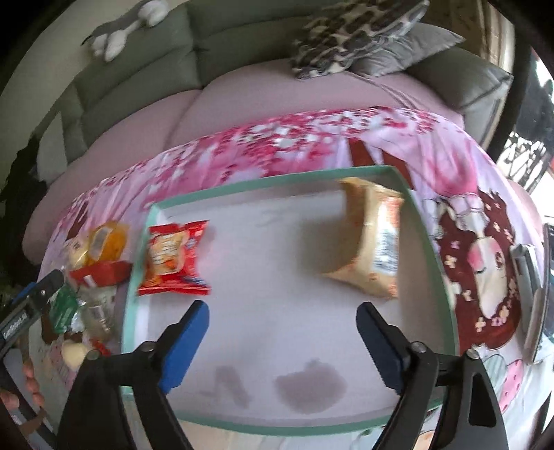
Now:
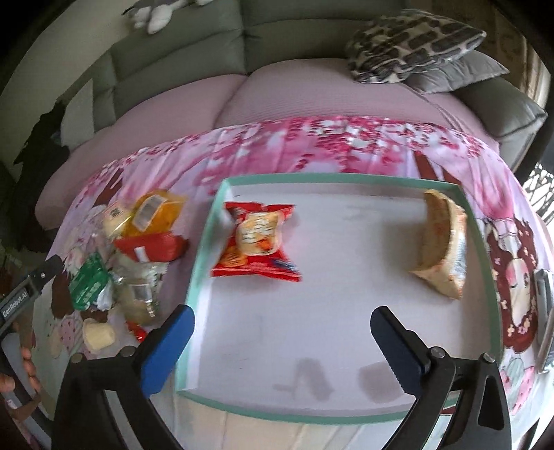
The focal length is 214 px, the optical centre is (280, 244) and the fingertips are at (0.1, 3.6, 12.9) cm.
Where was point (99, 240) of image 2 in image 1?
[67, 272]
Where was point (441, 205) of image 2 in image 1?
[357, 193]
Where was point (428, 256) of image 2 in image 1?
[345, 254]
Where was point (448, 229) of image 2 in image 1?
[361, 220]
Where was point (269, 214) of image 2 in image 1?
[176, 235]
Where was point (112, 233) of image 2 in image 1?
[75, 264]
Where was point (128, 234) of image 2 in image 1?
[87, 264]
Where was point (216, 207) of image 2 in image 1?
[145, 232]
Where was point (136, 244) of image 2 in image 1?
[85, 273]
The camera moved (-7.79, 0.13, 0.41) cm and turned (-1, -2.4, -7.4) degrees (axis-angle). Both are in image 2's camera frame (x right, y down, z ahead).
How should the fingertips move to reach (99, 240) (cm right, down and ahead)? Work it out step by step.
In image 1: (67, 272)
Lens distortion: too large to triangulate
Depth by eye ≈ 21.5 cm
Right of the camera ≈ -25.0 cm
Down from the camera ≈ -0.5 cm
From the fingertips = (right, down, depth) - fingertips = (-25.0, -0.5, 21.5) - (0.1, 3.6, 12.9) = (-25.1, -4.1, 8.6) cm
Between the fingers? no
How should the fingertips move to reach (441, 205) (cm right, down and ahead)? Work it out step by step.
In image 1: (357, 193)
Lens distortion: too large to triangulate
Depth by eye ≈ 16.1 cm
Right of the camera ≈ 15.5 cm
Down from the camera ≈ -3.8 cm
From the fingertips = (right, down, depth) - fingertips = (15.5, -3.8, 16.1) - (0.1, 3.6, 12.9) = (15.4, -7.4, 3.2) cm
Between the fingers? no
